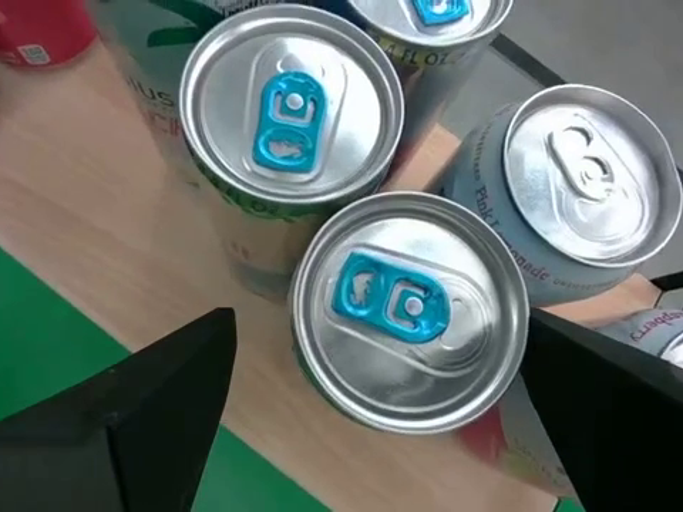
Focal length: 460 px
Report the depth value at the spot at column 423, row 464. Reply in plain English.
The spot at column 423, row 464 lies at roughly 22.0 centimetres from the camera.
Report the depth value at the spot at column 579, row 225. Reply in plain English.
The spot at column 579, row 225 lies at roughly 12.3 centimetres from the camera.
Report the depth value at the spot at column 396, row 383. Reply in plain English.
The spot at column 396, row 383 lies at roughly 9.4 centimetres from the camera.
